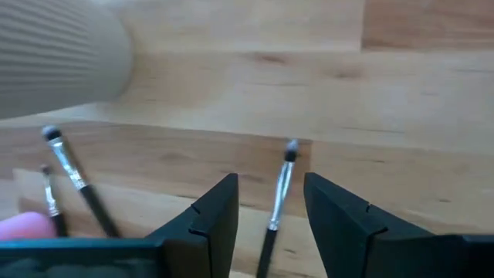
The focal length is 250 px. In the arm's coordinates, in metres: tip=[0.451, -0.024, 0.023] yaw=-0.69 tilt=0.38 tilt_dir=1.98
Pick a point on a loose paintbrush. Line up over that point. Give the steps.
Loose paintbrush: at (277, 202)
Where the gripper would land: (290, 163)
Gap right in the picture: about -0.006 m
Gap up in the picture: about -0.024 m
Picture right, in the arm's axes = (cos(yaw), sin(yaw)) = (cos(-0.69), sin(-0.69)) = (0.771, -0.637)
Picture up, in the arm's axes = (-sin(yaw), cos(yaw)) = (0.637, 0.771)
Move = gap right * picture right + gap up * picture up = -0.006 * (0.771, -0.637) + (-0.024) * (0.637, 0.771) = (-0.020, -0.015) m
Target = tip + move = (0.451, -0.024) + (-0.020, -0.015) = (0.431, -0.039) m
Length of the move = sqrt((-0.020)^2 + (-0.015)^2) = 0.025 m
Lined up already (within 0.02 m)? 0.025 >= 0.02, so no
